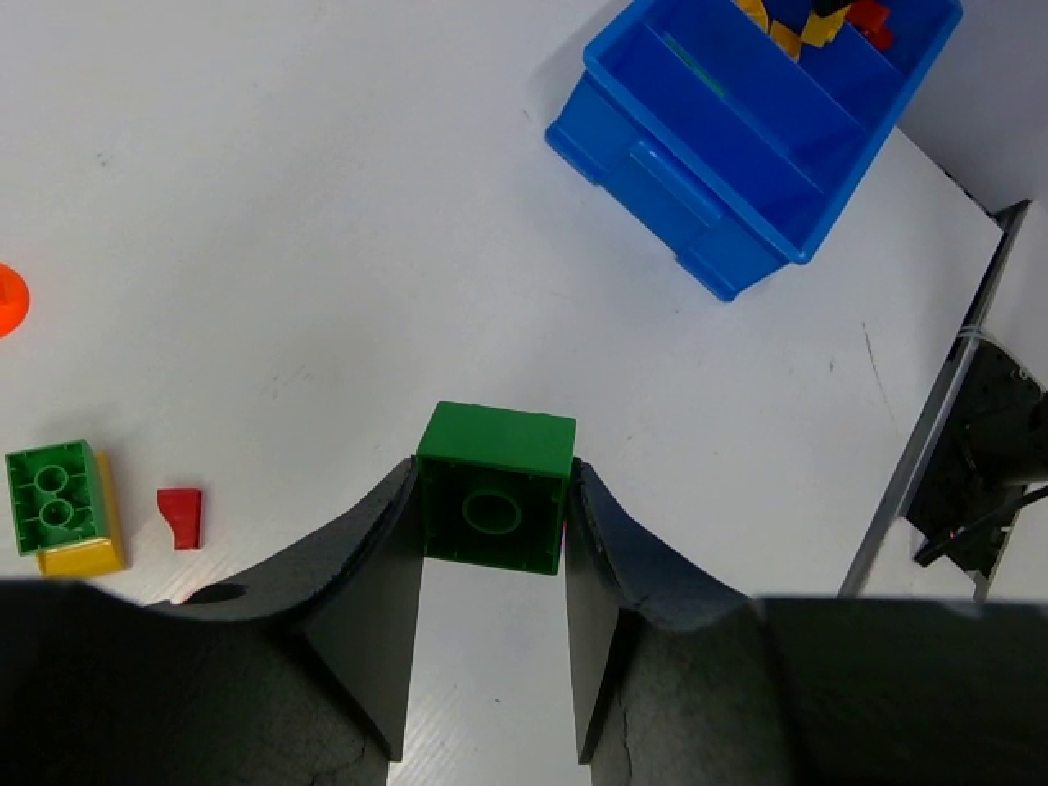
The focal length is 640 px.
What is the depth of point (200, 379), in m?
0.36
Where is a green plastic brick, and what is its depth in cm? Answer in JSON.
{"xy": [493, 465], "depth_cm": 12.9}
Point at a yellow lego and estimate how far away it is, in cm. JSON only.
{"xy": [92, 557], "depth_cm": 30.8}
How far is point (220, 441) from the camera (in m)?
0.36
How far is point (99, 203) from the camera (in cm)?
36.5
